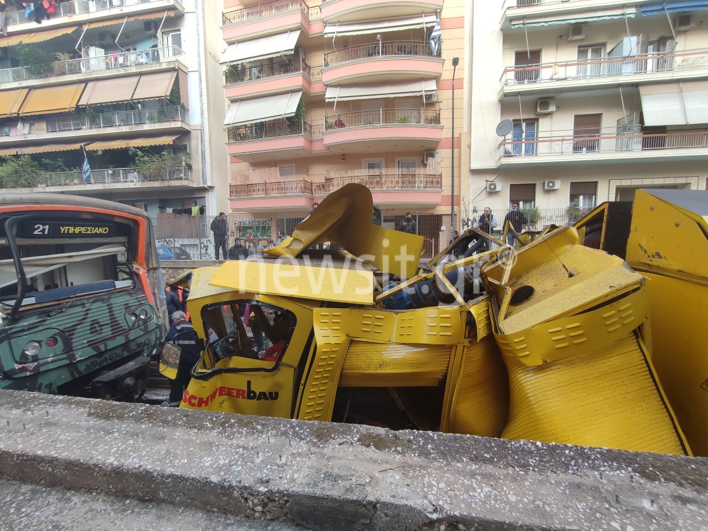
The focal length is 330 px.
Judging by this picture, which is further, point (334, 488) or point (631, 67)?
point (631, 67)

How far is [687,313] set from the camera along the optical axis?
2.06 m

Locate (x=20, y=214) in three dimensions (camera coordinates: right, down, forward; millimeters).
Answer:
(-3048, -469, 3025)

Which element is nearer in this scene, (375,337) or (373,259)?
(375,337)

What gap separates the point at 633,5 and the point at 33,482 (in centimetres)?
1960

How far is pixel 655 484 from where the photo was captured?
108 centimetres

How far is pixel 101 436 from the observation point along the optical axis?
1364mm

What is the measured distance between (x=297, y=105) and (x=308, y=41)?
3.59 m

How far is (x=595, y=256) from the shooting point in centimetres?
226

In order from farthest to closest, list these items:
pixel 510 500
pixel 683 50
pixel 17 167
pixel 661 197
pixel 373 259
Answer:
pixel 17 167, pixel 683 50, pixel 373 259, pixel 661 197, pixel 510 500

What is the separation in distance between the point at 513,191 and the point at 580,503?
15.5 metres

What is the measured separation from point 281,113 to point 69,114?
1357 cm

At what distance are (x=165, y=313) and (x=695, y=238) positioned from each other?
5447 millimetres

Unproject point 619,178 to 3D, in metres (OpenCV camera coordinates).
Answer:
(10.98, -3.61, 13.68)

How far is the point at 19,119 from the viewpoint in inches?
768

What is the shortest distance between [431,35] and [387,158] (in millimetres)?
5280

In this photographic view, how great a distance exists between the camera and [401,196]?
46.9ft

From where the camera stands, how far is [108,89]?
18.3m

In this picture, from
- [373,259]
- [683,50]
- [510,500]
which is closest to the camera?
[510,500]

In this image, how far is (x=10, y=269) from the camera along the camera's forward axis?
118 inches

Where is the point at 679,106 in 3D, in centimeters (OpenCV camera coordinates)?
(1242, -606, 1264)

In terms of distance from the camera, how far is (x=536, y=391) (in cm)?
197

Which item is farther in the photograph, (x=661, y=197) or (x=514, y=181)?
(x=514, y=181)
